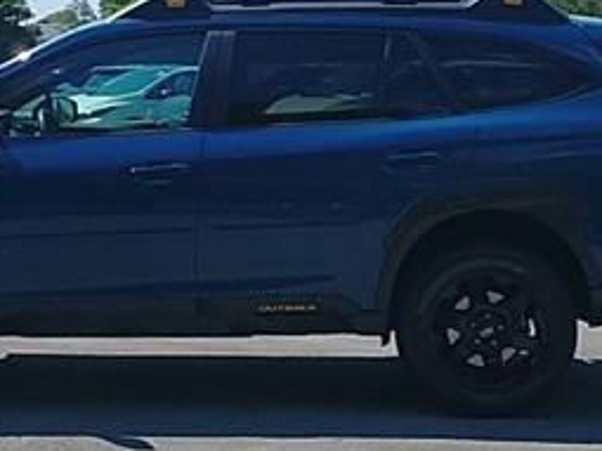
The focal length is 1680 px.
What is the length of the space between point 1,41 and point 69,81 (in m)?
67.3

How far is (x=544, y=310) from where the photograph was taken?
7712 mm

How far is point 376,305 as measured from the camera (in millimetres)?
7693

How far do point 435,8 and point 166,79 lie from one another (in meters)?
1.32

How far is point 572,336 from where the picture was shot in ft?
25.4

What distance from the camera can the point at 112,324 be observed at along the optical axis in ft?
25.2

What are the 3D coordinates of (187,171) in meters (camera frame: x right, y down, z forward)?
(-0.51, -0.25, 7.58)

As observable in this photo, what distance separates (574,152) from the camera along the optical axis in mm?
7732

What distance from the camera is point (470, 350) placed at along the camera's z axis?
25.4 ft

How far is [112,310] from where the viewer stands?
7654 mm

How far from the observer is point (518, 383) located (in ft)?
25.3

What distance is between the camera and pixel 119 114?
7.79 meters

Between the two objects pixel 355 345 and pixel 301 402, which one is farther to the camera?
pixel 355 345

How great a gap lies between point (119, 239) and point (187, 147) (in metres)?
0.52

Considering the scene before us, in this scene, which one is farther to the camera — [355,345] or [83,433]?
[355,345]

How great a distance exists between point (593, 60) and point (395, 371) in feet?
6.38

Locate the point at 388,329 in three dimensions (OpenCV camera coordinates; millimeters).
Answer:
(398, 476, 7794)

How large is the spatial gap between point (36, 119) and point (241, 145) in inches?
38.2

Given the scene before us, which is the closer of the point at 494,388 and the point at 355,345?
the point at 494,388

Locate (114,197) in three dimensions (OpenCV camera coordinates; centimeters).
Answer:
(-84, -13, 758)

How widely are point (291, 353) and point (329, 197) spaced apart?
1911mm
